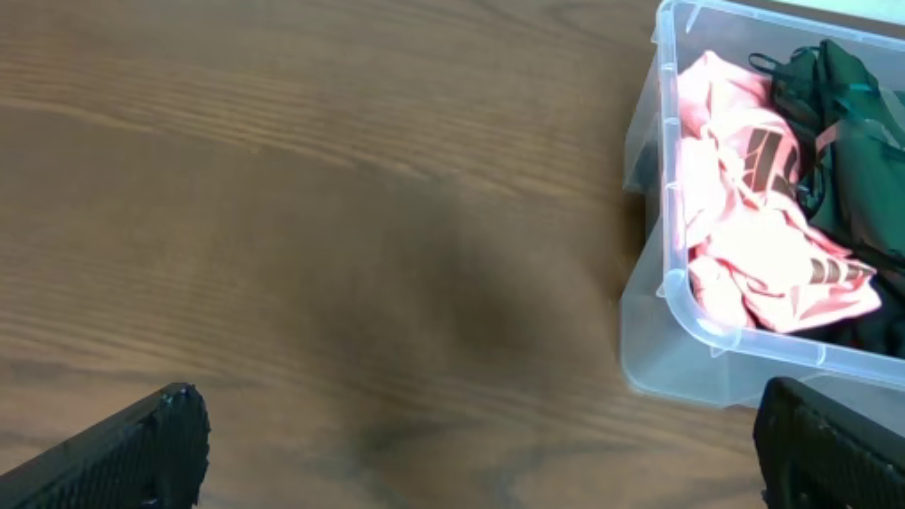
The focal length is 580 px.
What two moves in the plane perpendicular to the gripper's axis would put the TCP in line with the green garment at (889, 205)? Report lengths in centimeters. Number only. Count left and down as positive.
[-22.7, 6.4]
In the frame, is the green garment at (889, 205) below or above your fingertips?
above
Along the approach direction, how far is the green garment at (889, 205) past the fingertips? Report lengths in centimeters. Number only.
20.7
